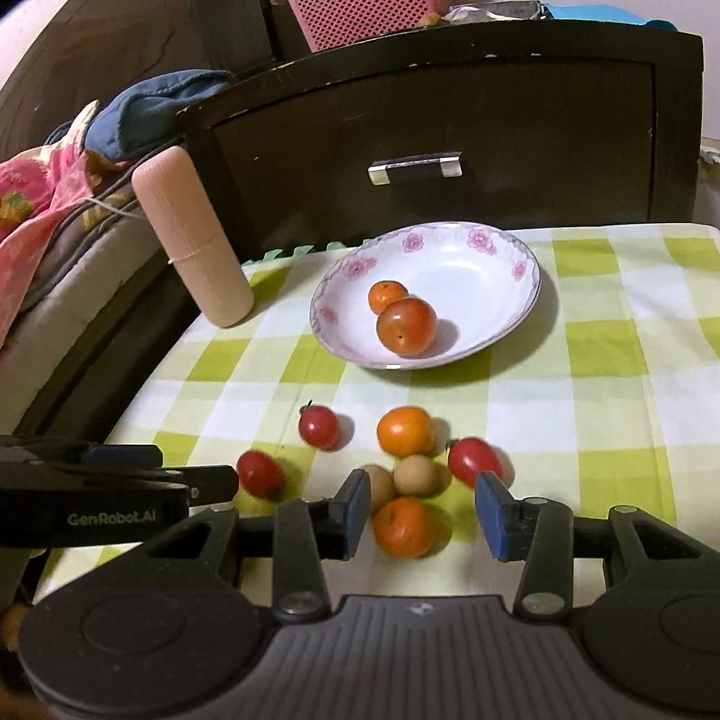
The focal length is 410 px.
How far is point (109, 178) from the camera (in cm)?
33.9
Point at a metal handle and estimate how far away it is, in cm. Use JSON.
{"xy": [416, 164], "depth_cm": 35.0}
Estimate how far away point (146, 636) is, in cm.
4.1
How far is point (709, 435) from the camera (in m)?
0.210
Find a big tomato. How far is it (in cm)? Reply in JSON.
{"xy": [407, 325], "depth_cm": 28.0}
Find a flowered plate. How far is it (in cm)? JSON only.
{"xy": [507, 250], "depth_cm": 33.7}
